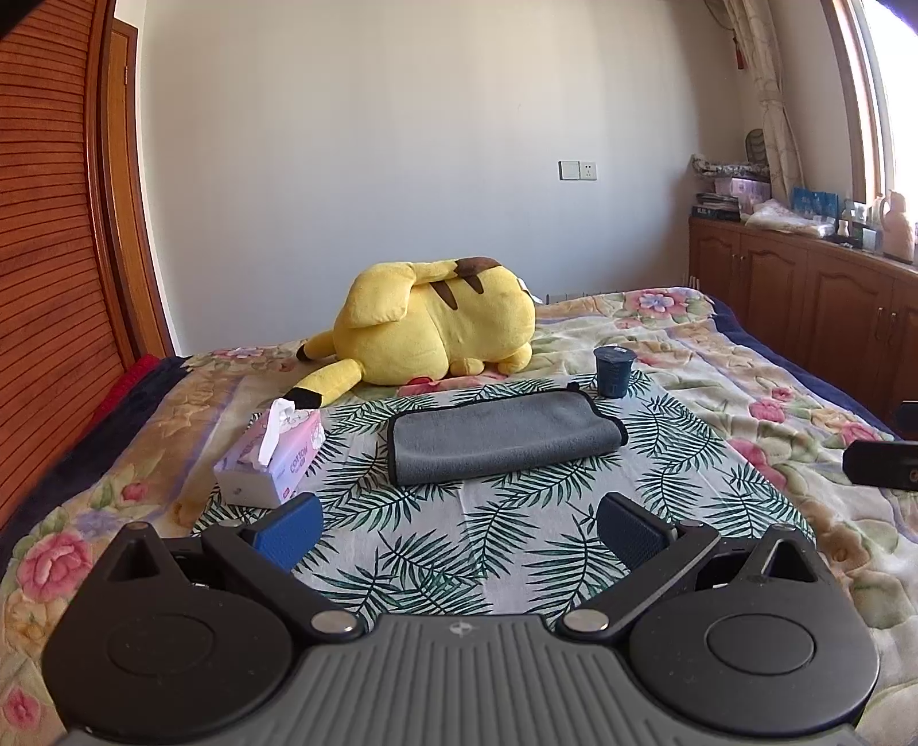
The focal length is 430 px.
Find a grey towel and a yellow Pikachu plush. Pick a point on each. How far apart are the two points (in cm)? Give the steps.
Grey towel: at (505, 439), depth: about 53.4 cm
Yellow Pikachu plush: at (431, 330), depth: about 75.7 cm
Offset across the image: about 20.5 cm
Depth offset = 75.7 - 53.4 = 22.3 cm
Distance = sqrt(offset across the image^2 + depth offset^2) = sqrt(20.5^2 + 22.3^2) = 30.3 cm
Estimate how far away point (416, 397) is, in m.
0.682
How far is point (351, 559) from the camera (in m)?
0.375
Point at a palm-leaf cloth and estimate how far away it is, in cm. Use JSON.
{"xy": [488, 546], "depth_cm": 38.5}
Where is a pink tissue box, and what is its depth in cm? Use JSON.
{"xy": [273, 459], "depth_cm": 44.4}
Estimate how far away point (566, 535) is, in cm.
38.8
